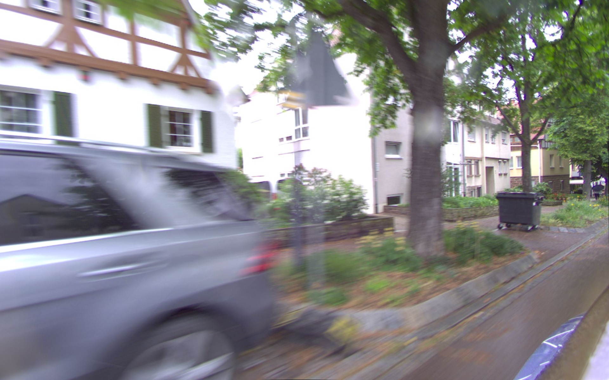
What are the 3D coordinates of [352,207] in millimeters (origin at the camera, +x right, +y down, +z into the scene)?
(1623, 640, 9877)

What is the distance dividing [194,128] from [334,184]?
214 inches

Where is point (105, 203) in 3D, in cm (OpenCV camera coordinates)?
(-103, 9, 166)

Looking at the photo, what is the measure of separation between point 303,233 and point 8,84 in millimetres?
7409

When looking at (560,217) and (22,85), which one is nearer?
(22,85)

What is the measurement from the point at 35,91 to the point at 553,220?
1635 centimetres

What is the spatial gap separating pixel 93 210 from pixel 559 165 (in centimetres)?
4442

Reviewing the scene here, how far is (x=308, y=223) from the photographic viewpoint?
868cm

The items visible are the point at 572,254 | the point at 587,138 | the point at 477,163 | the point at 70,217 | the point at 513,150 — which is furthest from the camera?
the point at 513,150

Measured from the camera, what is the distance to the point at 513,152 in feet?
116

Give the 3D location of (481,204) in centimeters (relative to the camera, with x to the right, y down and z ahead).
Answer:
(890, 83, 1548)

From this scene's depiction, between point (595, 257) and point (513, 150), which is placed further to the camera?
point (513, 150)

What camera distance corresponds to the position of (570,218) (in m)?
12.0

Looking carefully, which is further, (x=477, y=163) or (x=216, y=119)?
(x=477, y=163)

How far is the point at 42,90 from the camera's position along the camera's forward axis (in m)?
7.50

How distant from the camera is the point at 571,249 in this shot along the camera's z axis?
7609 mm

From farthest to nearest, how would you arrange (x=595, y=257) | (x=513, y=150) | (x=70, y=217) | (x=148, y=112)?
(x=513, y=150), (x=148, y=112), (x=595, y=257), (x=70, y=217)

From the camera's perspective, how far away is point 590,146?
18.3 meters

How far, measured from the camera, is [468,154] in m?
22.6

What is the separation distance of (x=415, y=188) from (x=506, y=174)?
29.4 meters

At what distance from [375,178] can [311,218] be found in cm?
646

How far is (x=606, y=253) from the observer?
23.8 feet

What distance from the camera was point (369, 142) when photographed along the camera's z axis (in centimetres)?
1546
